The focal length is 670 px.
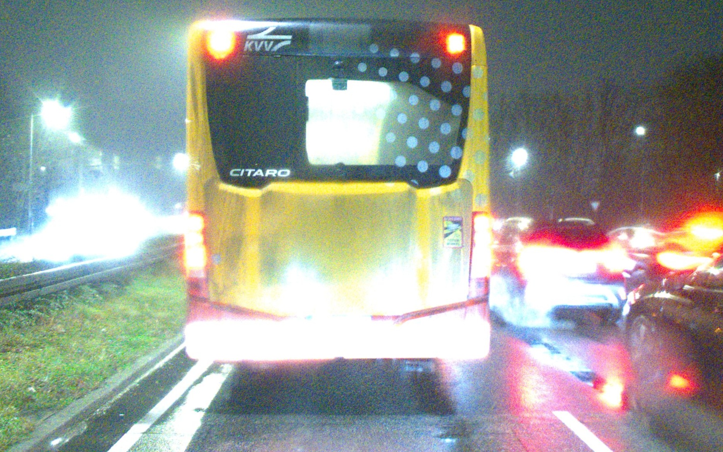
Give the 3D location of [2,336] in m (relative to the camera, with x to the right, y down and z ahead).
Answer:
(-3.61, 1.06, 6.81)

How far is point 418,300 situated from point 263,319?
1240 millimetres

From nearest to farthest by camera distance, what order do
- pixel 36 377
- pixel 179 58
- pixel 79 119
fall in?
pixel 179 58 < pixel 36 377 < pixel 79 119

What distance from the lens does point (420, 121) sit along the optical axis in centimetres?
538

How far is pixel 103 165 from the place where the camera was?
60.2 meters

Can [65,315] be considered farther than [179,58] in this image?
Yes

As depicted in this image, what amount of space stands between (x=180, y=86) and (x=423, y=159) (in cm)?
201

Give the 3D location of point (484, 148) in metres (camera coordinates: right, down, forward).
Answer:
(1.00, -0.60, 5.43)

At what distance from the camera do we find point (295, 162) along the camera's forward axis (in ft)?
17.6

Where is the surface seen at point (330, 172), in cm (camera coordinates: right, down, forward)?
(-25, -40, 537)

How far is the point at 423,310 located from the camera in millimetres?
5423

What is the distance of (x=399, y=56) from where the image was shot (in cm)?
538

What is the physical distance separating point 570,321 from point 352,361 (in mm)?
5688

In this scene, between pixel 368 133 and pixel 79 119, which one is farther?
pixel 79 119

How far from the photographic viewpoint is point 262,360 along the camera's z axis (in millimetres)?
5322

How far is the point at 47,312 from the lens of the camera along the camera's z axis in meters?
8.44

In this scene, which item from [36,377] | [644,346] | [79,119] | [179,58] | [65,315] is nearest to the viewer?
[179,58]

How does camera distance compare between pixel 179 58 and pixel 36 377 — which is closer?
pixel 179 58

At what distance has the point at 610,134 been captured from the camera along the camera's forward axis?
3790 centimetres

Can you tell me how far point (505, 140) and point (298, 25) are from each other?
190cm

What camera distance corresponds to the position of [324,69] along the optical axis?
5.33m

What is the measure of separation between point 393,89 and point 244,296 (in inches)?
77.2

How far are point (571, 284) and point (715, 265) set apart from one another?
4.34 meters
